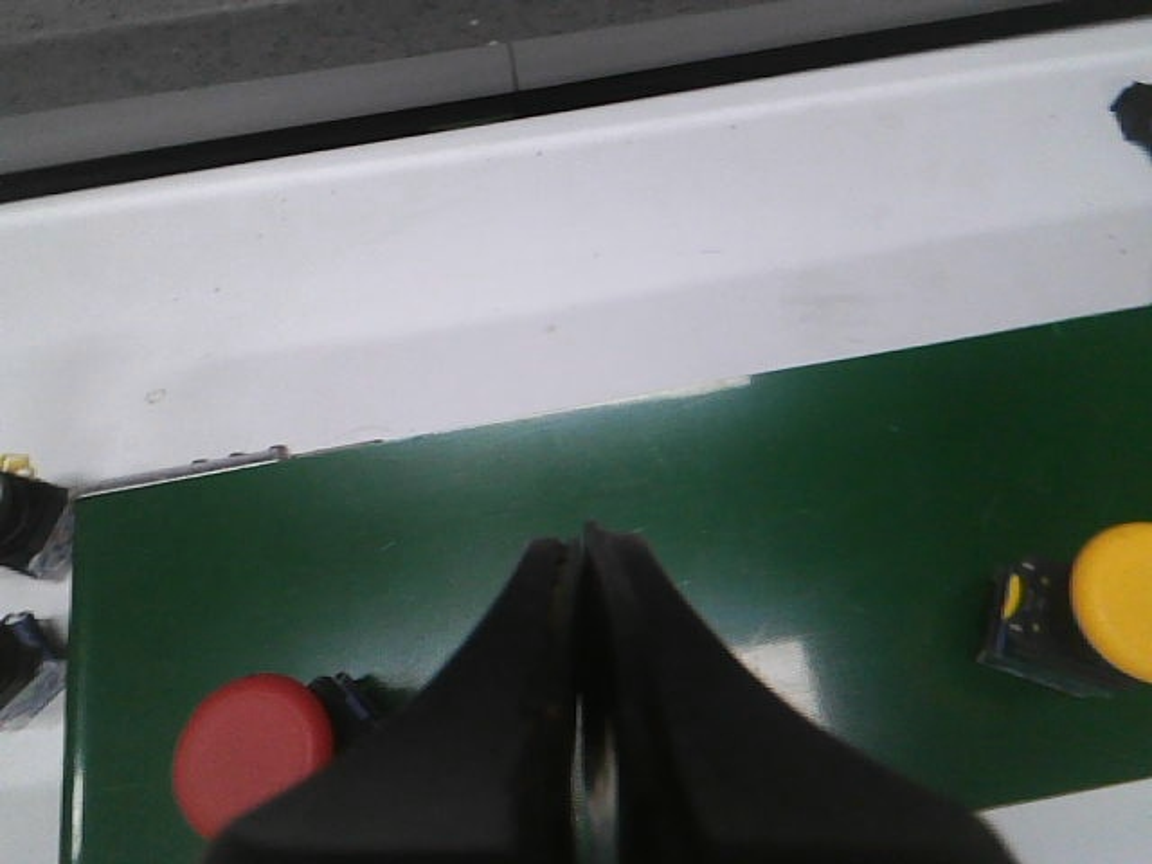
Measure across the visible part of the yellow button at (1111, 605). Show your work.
Physical span ≈ 3.3 cm
Endpoints: (1111, 528), (1111, 663)
Span in pixels = 663 - 528 = 135 px
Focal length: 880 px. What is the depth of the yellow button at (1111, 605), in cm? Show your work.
Depth = focal length * physical span / span in pixels = 880 * 3.3 / 135 = 21.5 cm
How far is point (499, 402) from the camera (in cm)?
38.1
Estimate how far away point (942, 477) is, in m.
0.292
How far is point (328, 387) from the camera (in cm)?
38.9
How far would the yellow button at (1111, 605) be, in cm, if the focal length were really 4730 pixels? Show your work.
Depth = focal length * physical span / span in pixels = 4730 * 3.3 / 135 = 115.6 cm
